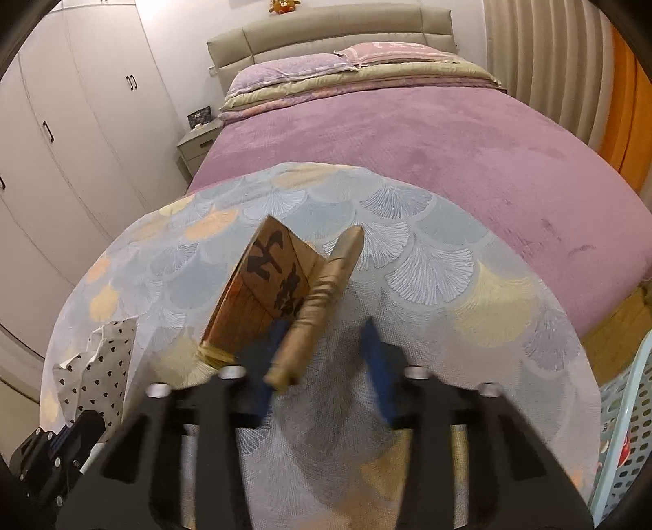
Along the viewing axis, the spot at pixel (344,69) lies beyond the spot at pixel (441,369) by 91 cm.
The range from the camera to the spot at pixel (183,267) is 19 cm.
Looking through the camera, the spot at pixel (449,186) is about 47 cm away.
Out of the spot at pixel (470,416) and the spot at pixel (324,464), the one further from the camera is the spot at pixel (324,464).
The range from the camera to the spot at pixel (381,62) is 103 cm.
